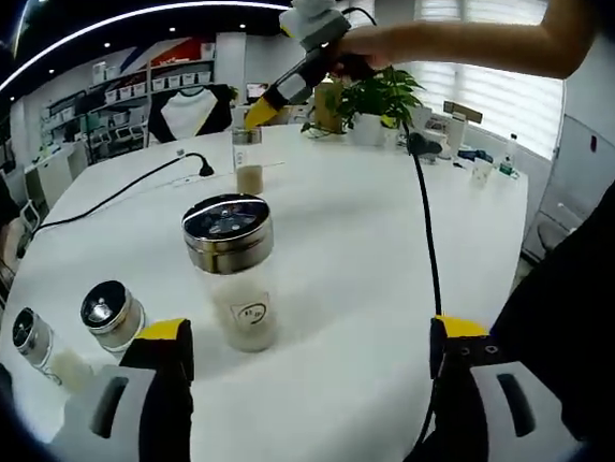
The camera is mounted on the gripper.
> At what distance from the camera does point (496,317) appear?
Approximately 187 millimeters
> Can you estimate how far point (435,274) is from point (232,63)?
Approximately 5171 millimeters
> How far is it from point (230,201) over to point (496,317)?
Approximately 308 millimeters
